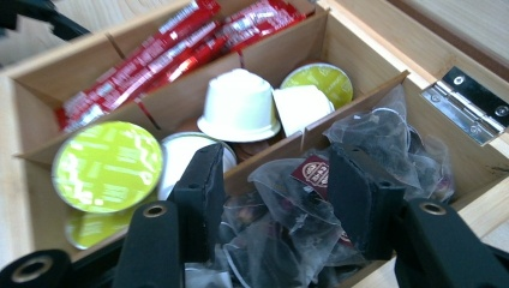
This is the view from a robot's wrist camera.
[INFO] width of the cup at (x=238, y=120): 1.7 in
